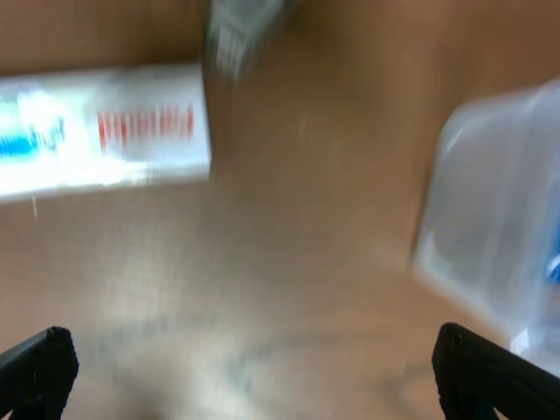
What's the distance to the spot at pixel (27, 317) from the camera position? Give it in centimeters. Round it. 21 cm
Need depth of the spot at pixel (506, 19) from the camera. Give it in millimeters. 246 mm
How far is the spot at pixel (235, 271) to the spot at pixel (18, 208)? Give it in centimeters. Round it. 13 cm
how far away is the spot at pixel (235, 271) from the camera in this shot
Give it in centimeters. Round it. 23 cm
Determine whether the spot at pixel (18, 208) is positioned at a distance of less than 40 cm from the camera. yes
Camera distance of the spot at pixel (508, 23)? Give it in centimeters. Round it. 25 cm
